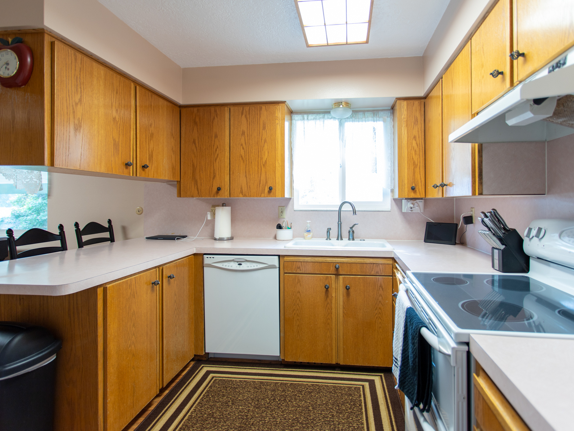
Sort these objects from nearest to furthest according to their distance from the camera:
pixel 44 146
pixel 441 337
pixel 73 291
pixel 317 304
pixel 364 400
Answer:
1. pixel 441 337
2. pixel 73 291
3. pixel 44 146
4. pixel 364 400
5. pixel 317 304

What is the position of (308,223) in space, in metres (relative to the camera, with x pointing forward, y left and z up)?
(2.93, -0.19, -0.07)

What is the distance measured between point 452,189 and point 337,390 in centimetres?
140

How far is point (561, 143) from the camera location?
1459 millimetres

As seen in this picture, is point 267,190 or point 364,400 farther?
point 267,190

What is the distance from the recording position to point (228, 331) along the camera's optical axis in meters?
2.43

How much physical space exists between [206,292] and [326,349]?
0.96m

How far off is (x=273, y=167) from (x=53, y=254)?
1.62 meters

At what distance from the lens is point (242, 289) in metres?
2.42

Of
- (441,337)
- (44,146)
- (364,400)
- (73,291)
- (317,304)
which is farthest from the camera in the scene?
(317,304)

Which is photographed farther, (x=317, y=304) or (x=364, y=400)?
(x=317, y=304)

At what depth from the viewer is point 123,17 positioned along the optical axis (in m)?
2.00

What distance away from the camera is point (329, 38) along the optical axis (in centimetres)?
222

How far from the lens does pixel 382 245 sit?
273cm

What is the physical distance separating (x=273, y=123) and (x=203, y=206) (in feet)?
3.34

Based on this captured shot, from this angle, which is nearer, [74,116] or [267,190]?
[74,116]

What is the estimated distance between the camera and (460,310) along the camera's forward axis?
3.48 feet

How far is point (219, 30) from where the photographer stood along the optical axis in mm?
2165

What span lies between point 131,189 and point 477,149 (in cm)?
273

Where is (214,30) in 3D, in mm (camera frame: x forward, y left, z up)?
(2164, 479, 1215)

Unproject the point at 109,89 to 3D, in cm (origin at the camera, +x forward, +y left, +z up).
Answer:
(198, 108, 77)

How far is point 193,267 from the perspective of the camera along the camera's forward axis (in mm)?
2433

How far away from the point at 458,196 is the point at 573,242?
577 mm
